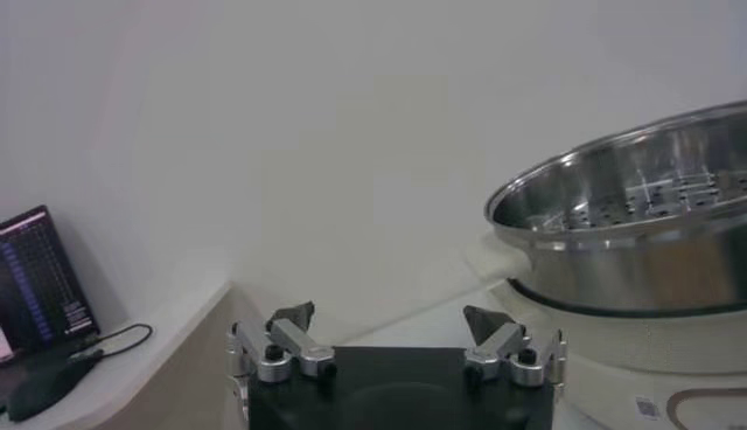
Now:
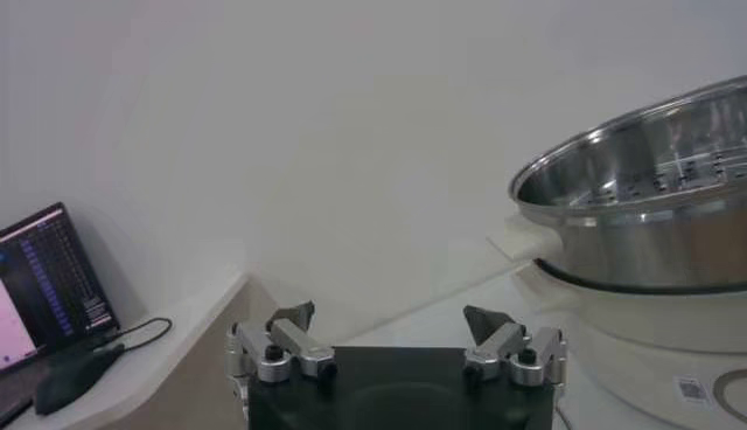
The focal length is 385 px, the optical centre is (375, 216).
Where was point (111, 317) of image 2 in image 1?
[91, 321]
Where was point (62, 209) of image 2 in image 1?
[45, 212]
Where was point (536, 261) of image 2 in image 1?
[508, 280]
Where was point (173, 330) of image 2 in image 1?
[153, 336]
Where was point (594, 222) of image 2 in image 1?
[562, 246]
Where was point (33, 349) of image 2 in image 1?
[9, 353]
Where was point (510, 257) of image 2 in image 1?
[482, 276]
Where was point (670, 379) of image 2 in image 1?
[629, 397]
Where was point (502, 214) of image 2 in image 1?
[483, 229]
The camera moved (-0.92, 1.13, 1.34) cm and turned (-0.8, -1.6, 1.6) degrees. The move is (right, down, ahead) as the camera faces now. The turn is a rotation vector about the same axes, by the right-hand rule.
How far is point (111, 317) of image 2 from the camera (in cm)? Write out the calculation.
In image 1: (91, 321)
Lens distortion: small
Without the rotation = (91, 321) rotated by (0.8, 1.6, -1.6) degrees = (111, 321)
Disparity in y = 321 - 317 = 4 px, too small to triangulate
Estimated depth ≈ 69.7 cm
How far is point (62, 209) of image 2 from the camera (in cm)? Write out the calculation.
In image 1: (45, 212)
Lens distortion: small
Without the rotation = (45, 212) rotated by (0.8, 1.6, -1.6) degrees = (63, 216)
Disparity in y = 216 - 209 = 7 px, too small to triangulate
Estimated depth ≈ 67.6 cm
